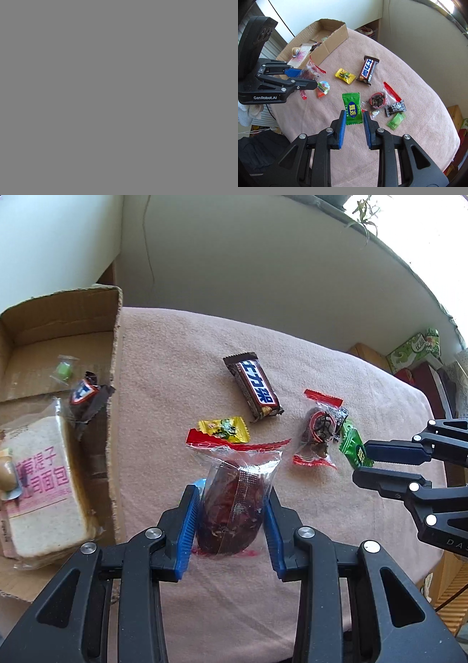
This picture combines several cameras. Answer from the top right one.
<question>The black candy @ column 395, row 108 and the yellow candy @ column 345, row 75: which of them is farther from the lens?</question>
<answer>the yellow candy</answer>
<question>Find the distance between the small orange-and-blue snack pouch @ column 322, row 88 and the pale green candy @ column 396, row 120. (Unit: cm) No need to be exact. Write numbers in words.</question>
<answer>nineteen centimetres</answer>
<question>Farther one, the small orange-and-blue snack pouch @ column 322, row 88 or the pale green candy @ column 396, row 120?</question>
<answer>the small orange-and-blue snack pouch</answer>
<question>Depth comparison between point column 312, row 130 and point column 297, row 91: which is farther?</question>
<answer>point column 297, row 91</answer>
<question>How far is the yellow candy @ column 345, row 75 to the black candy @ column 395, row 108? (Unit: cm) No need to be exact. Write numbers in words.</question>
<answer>fourteen centimetres</answer>
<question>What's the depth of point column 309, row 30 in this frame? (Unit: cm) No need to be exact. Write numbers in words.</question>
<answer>twenty-seven centimetres</answer>
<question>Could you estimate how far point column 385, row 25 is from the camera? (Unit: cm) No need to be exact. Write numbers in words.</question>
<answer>fifty-three centimetres</answer>
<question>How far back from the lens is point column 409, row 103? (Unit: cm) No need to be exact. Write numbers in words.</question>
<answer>eighteen centimetres</answer>
